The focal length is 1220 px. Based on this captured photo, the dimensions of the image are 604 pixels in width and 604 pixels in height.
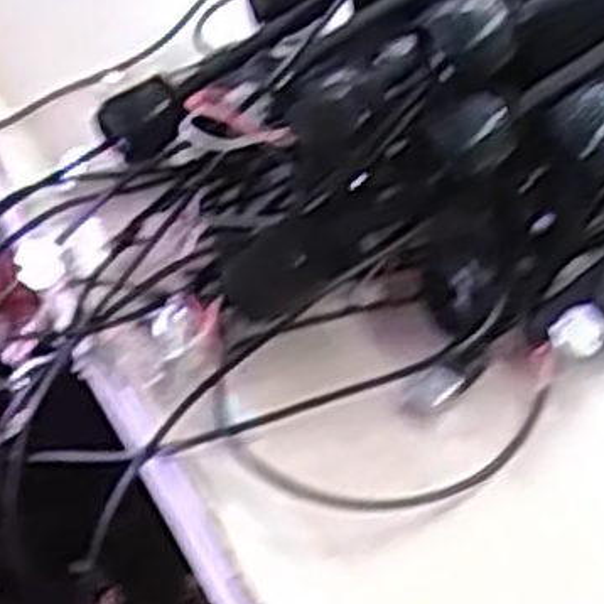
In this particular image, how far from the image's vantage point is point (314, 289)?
37.8cm

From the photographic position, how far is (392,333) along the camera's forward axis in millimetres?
385

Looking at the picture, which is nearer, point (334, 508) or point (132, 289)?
point (334, 508)

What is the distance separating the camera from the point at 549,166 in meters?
0.386

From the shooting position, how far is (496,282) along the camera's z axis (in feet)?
1.251

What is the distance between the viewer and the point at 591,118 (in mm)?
368

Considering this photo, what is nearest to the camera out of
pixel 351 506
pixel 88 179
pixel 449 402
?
pixel 351 506

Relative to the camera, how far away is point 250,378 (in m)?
0.376

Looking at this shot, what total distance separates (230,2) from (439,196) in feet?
0.590

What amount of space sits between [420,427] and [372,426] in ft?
0.048

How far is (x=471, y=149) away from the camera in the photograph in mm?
375

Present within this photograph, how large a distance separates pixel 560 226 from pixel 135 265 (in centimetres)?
13.8

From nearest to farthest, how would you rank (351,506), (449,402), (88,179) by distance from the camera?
(351,506), (449,402), (88,179)

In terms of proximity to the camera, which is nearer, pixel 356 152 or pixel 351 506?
pixel 351 506

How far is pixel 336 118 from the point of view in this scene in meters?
0.383

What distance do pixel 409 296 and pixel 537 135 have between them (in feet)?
0.214

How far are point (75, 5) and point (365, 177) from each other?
32.8 cm

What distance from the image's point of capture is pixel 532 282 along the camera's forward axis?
0.390 m

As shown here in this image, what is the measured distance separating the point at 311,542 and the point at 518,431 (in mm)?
72

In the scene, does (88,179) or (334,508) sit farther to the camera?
(88,179)

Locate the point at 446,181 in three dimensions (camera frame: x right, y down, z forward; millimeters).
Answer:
(45, -38, 379)

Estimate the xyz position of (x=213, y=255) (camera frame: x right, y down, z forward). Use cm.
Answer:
(-2.8, -1.5, 38.9)

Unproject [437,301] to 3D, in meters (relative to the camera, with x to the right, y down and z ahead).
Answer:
(0.043, 0.000, 0.386)
